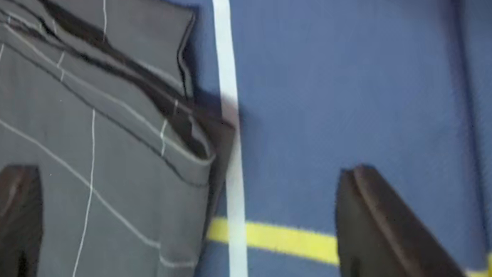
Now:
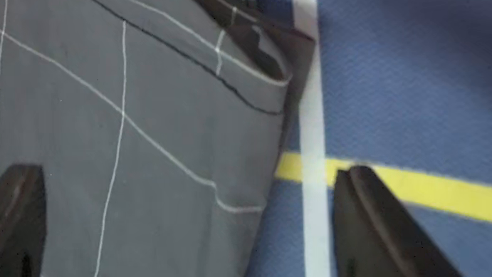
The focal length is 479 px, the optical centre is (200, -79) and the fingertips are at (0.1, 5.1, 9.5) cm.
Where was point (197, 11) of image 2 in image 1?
[148, 103]
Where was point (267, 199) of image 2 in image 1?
[199, 257]
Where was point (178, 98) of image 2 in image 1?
[132, 174]
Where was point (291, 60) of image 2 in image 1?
[215, 144]
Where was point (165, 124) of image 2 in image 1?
[123, 196]
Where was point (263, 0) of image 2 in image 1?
[198, 95]
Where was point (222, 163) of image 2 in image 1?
[165, 227]
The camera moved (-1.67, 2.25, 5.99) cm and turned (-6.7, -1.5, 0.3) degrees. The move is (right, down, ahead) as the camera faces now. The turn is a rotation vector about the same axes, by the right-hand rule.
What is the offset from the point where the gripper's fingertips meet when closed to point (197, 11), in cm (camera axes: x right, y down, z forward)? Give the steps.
Same point in image 1: (148, 103)
Lens distortion: small
Without the rotation = (148, 103) rotated by (6.7, 1.5, -0.3) degrees = (163, 41)
Parallax in x = 163 − 197 = -34 px
Pixels from centre = 163 − 200 = -37 px
Depth = (focal length × move right − pixels from centre × move ahead) / parallax = (479 × (-1.67) − (-37) × 5.99) / (-34) = (-799.93 − (-221.63)) / (-34) = -578.3 / (-34) = 17.0 cm
Right of the camera ≈ -0.1 cm
Down from the camera ≈ 3.0 cm
From the fingertips = (right, down, depth) − fingertips = (-0.1, 3.0, 17.0) − (0.1, 5.1, 9.5) = (-0.2, -2.1, 7.5) cm
Between the fingers? no
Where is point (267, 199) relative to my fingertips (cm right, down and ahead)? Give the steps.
Same point in image 1: (199, 257)
Lens distortion: small
Without the rotation = (199, 257) rotated by (6.7, 1.5, -0.3) degrees = (213, 179)
Parallax in x = 213 − 267 = -54 px
Pixels from centre = 213 − 200 = 13 px
Depth = (focal length × move right − pixels from centre × move ahead) / parallax = (479 × (-1.67) − 13 × 5.99) / (-54) = (-799.93 − 77.87) / (-54) = -877.8 / (-54) = 16.3 cm
Right of the camera ≈ 2.3 cm
Down from the camera ≈ 8.8 cm
From the fingertips = (right, down, depth) − fingertips = (2.3, 8.8, 16.3) − (0.1, 5.1, 9.5) = (2.2, 3.7, 6.8) cm
Between the fingers? no
